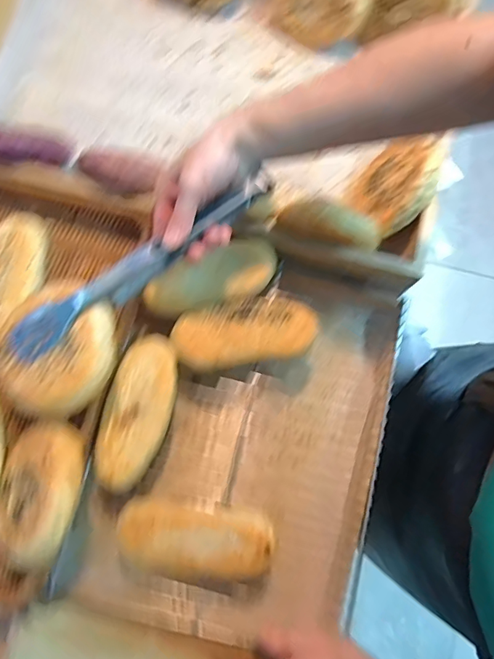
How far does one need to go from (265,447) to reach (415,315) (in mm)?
1146

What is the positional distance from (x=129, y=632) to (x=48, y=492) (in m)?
0.18

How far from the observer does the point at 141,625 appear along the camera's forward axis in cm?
44.8

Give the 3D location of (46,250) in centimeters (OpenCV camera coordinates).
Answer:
(-21.9, -8.6, 49.6)

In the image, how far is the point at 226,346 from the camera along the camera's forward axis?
1.554 ft

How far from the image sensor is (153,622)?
1.475 feet

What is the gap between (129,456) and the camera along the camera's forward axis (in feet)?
1.50

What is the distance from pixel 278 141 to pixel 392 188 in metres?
0.19

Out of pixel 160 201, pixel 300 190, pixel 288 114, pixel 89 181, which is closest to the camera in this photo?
pixel 288 114

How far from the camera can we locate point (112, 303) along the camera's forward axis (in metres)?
0.43

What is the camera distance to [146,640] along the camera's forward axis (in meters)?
0.44

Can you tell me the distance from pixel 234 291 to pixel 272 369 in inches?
3.76

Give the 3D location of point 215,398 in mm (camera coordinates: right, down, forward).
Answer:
(-34, 76, 500)

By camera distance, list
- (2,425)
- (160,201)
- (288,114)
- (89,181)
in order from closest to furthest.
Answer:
(288,114) < (160,201) < (2,425) < (89,181)

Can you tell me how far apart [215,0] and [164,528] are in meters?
0.65

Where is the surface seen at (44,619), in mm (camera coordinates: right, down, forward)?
(-198, 283, 445)

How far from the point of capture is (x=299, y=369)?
50.4 centimetres

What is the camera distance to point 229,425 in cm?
49.8

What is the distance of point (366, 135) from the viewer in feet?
1.22

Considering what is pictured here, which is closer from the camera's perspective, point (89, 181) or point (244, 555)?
point (244, 555)

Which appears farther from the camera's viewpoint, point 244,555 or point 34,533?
point 244,555

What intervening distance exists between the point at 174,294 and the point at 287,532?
28.6cm

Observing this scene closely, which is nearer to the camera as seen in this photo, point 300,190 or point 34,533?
point 34,533
